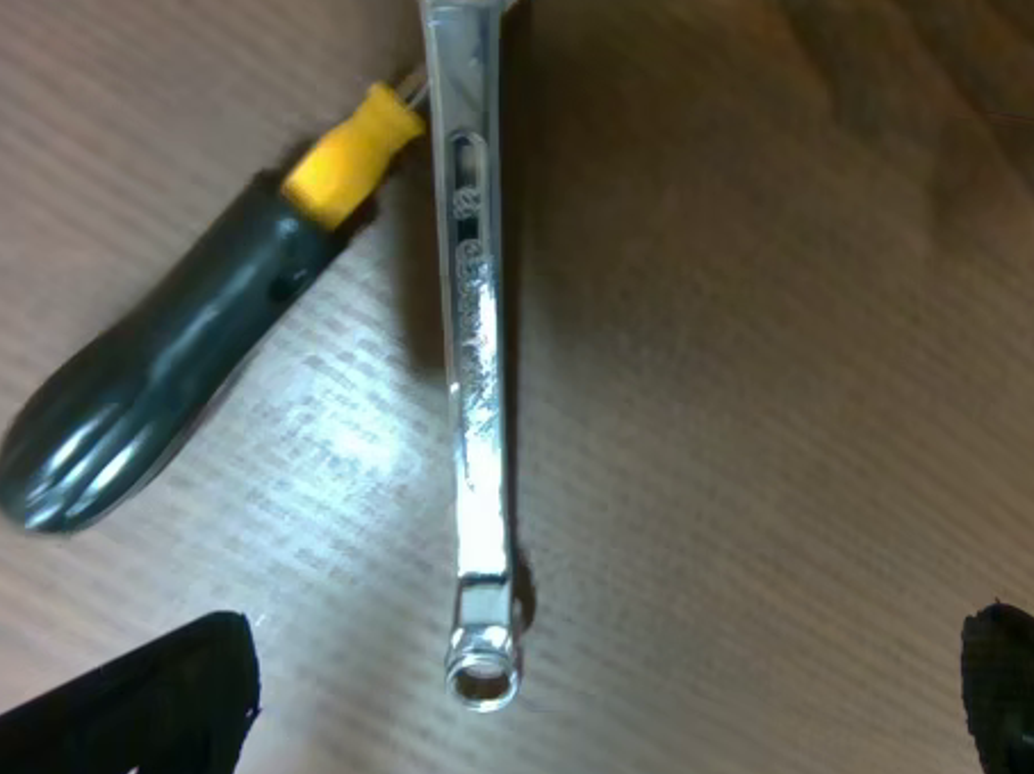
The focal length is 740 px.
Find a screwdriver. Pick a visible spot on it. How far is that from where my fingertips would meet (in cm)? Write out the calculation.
Where the fingertips would meet: at (606, 638), depth ≈ 9.5 cm
Screwdriver: at (110, 417), depth ≈ 12.6 cm
Ahead = object depth − fingertip depth = 12.6 − 9.5 = 3.1 cm
Right of the fingertips ≈ -8.5 cm
Down from the fingertips ≈ -2.7 cm
Straight-line distance = √(ahead² + right² + down²) = √(3.1² + (-8.5)² + (-2.7)²) = 9.4 cm
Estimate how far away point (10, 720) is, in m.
0.065
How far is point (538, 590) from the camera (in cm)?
16.4
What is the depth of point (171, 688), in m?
0.080
